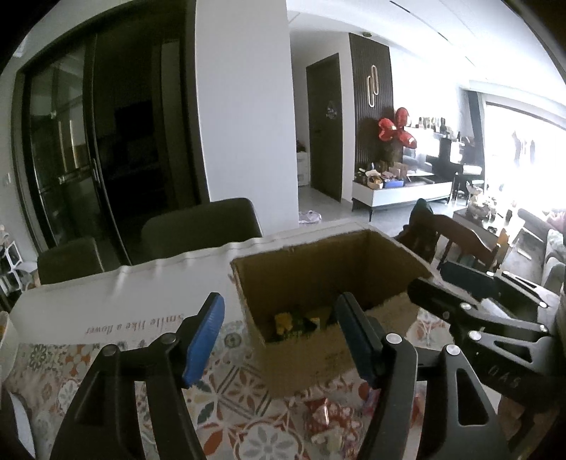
Does the spot at pixel (x=337, y=64) or the spot at pixel (x=188, y=362) sit farther from the camera?

The spot at pixel (x=337, y=64).

how far between the spot at pixel (x=270, y=226) and the spot at pixel (x=157, y=299)

About 1156 mm.

Estimate how far from the lens the spot at pixel (x=270, y=226) is.

About 1539 mm.

What's the depth of the spot at pixel (x=413, y=331) in this frame?

About 315 mm.

Checking: how far is the spot at pixel (x=157, y=299) from my camera right now?

About 427 mm.

